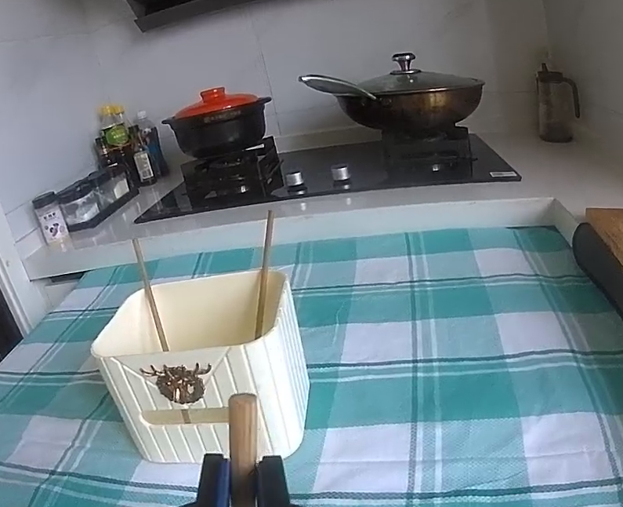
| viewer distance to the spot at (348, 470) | 36.8 centimeters |
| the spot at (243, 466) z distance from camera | 11.3 centimeters |
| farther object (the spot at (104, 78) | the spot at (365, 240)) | the spot at (104, 78) |
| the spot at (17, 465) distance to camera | 41.0 centimeters |
